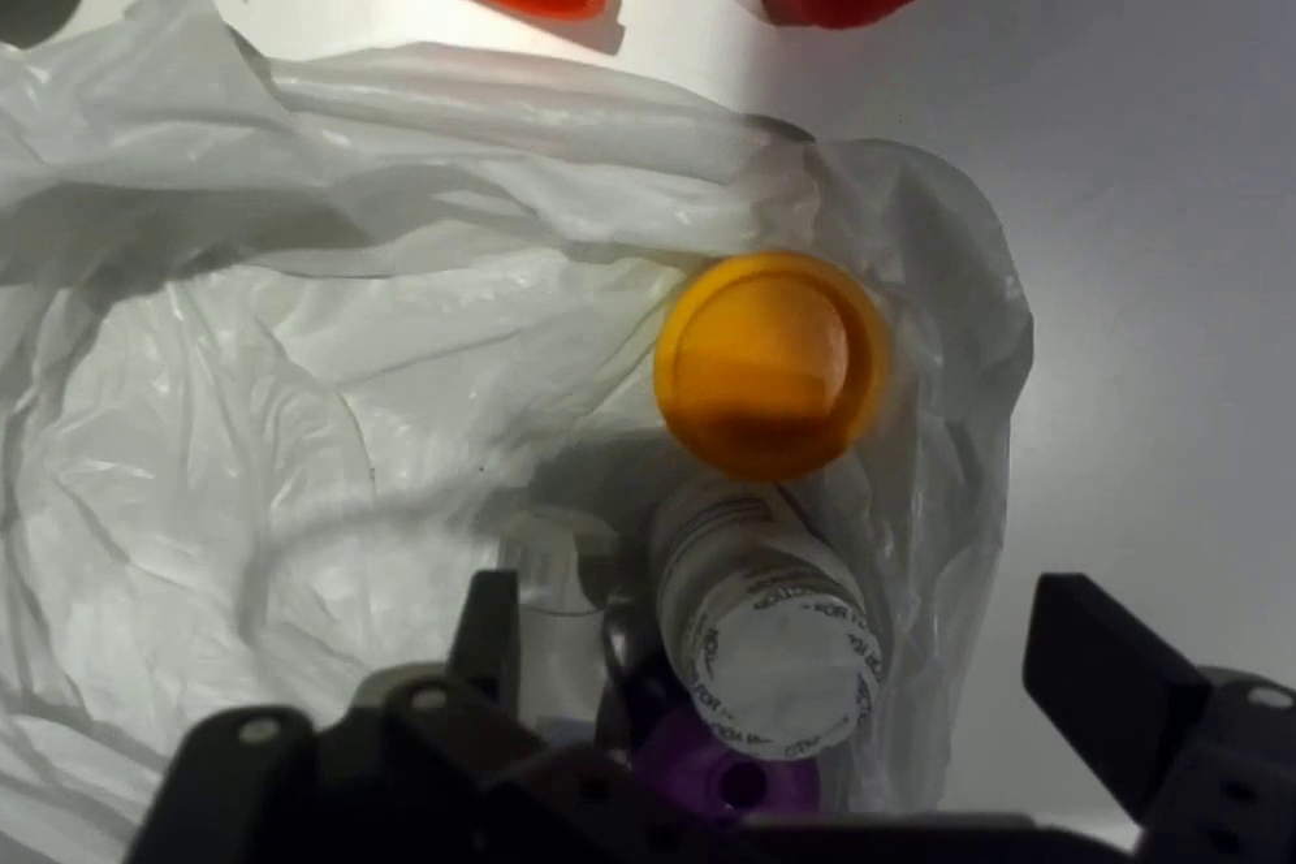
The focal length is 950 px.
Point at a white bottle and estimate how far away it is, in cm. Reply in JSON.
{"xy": [776, 646], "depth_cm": 19.9}
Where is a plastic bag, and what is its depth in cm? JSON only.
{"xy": [214, 303], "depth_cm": 25.2}
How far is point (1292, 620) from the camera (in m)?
0.291
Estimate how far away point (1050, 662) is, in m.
0.152
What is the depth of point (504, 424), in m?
0.265
